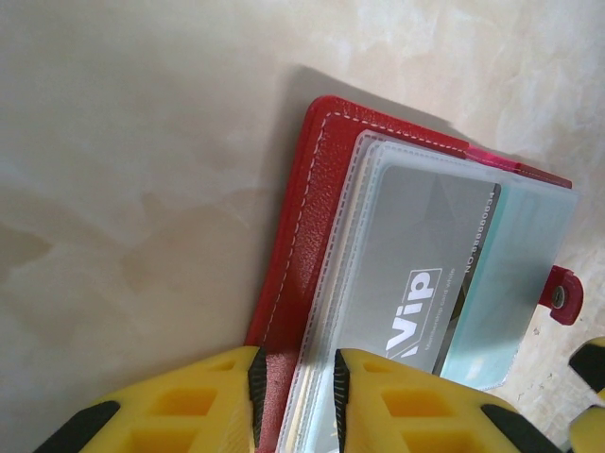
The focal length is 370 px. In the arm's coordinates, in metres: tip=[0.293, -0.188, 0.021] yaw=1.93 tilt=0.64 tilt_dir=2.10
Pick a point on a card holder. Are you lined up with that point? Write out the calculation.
Card holder: at (302, 209)
Where the gripper would land, going straight down: (299, 365)
Gap right in the picture ~ 0.001 m
Gap up in the picture ~ 0.041 m
Picture right, in the arm's axes = (cos(yaw), sin(yaw)) = (cos(1.93), sin(1.93)) = (-0.352, 0.936)
Picture up, in the arm's axes = (-sin(yaw), cos(yaw)) = (-0.936, -0.352)
Move = gap right * picture right + gap up * picture up = 0.001 * (-0.352, 0.936) + 0.041 * (-0.936, -0.352) = (-0.039, -0.013) m
Target = tip + move = (0.293, -0.188) + (-0.039, -0.013) = (0.254, -0.201) m
Length of the move = sqrt((-0.039)**2 + (-0.013)**2) = 0.041 m
Lined up (within 0.02 m)? 0.041 >= 0.02, so no
